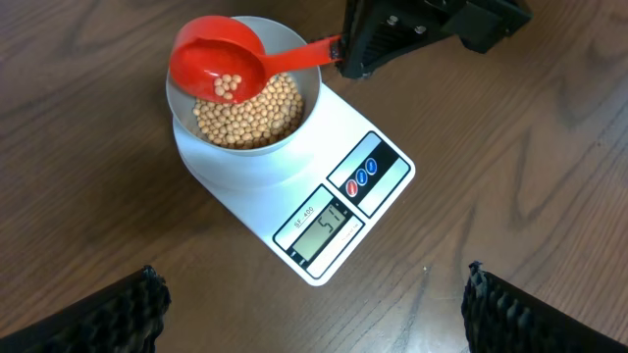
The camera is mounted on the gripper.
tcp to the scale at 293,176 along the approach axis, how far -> 0.191 meters
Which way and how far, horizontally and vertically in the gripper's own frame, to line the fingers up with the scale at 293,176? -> 0.020 meters to the left / 0.057 meters down
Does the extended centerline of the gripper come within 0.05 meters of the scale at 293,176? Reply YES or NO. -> NO
